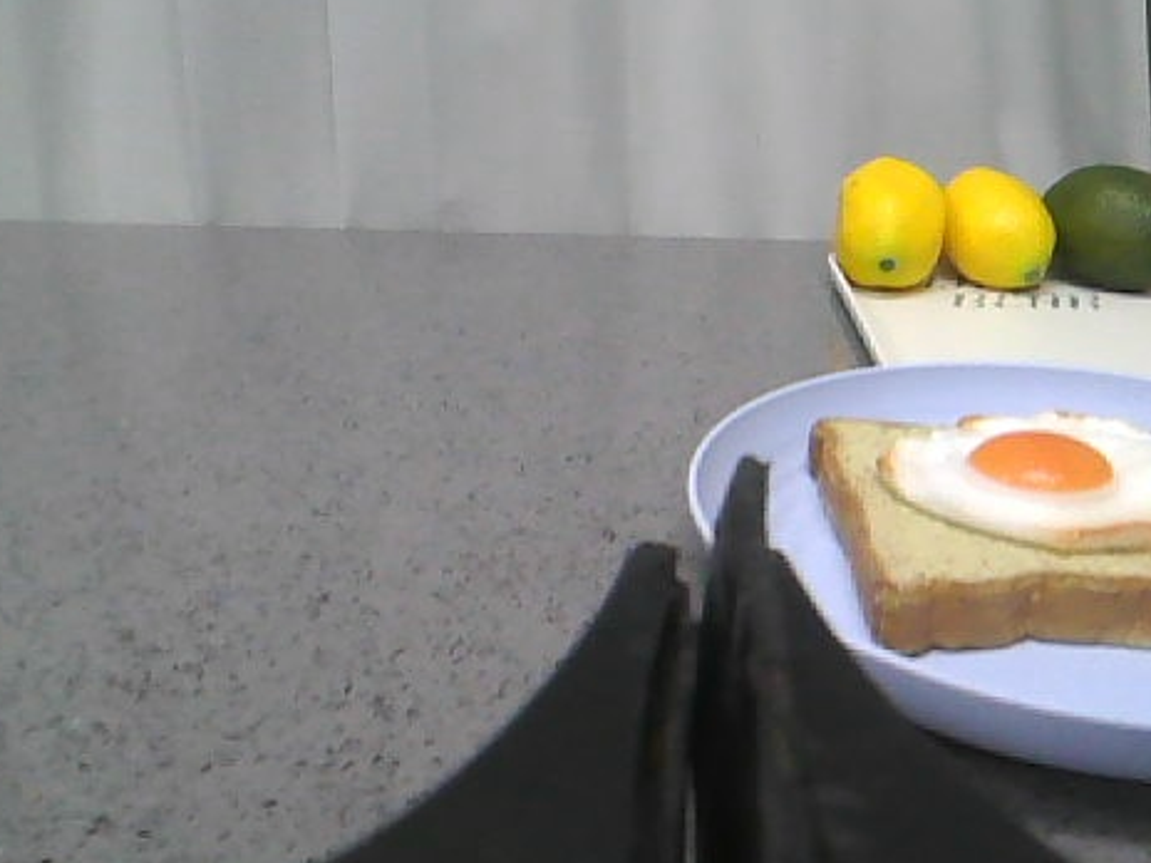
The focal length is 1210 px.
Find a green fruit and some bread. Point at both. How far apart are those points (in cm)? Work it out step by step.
Green fruit: pixel (1127, 231), depth: about 64.9 cm
Bread: pixel (941, 584), depth: about 31.1 cm
Offset in the image plane: about 20.3 cm
Depth offset = 64.9 - 31.1 = 33.8 cm
Total distance = sqrt(offset in the image plane^2 + depth offset^2) = sqrt(20.3^2 + 33.8^2) = 39.4 cm
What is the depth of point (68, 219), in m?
0.780
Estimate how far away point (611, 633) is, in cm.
10.2
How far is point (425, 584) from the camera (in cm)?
35.4
